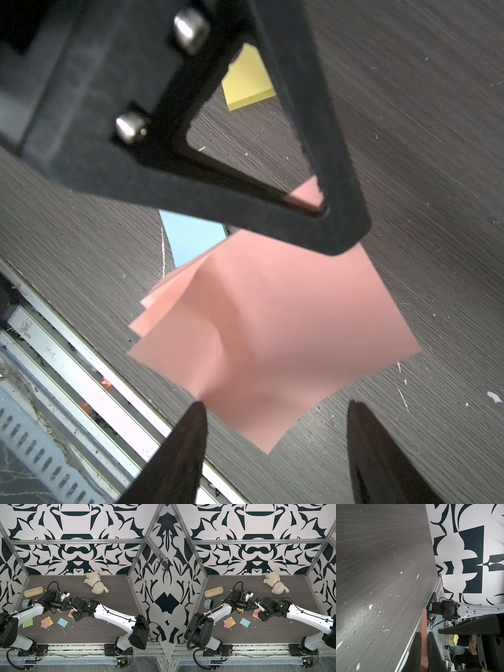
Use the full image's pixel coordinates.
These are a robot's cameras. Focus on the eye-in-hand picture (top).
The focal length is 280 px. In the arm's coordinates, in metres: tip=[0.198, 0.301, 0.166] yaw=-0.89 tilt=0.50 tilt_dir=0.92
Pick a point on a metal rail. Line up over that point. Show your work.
Metal rail: pixel (69, 331)
Going straight down, the gripper lands at: (290, 388)
Gap right in the picture ≈ -0.226 m
Gap up in the picture ≈ -0.015 m, ignoring height (the point only appears above the landing spot because of the viewpoint)
Picture right, in the arm's axes = (cos(yaw), sin(yaw)) = (cos(-0.89), sin(-0.89)) = (0.629, -0.777)
Picture up, in the arm's axes = (-sin(yaw), cos(yaw)) = (0.777, 0.629)
Move = gap right × picture right + gap up × picture up = -0.226 × (0.629, -0.777) + (-0.015) × (0.777, 0.629) = (-0.154, 0.166) m
Target = tip + move = (0.198, 0.301) + (-0.154, 0.166) = (0.044, 0.467) m
Distance to move = √((-0.154)² + 0.166²) = 0.226 m
Lined up before moving (within 0.02 m)? 0.226 ≥ 0.02, so no
